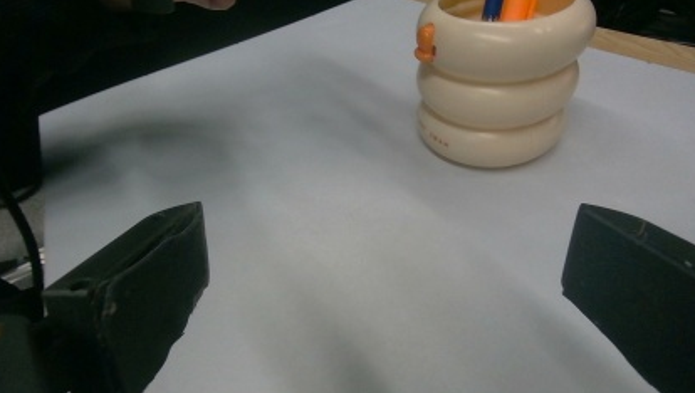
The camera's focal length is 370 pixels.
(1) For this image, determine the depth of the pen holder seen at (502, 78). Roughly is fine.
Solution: ~21 cm.
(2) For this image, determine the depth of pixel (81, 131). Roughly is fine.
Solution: ~38 cm.
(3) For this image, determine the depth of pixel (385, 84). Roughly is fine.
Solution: ~37 cm.
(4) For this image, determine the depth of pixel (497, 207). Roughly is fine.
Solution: ~23 cm.
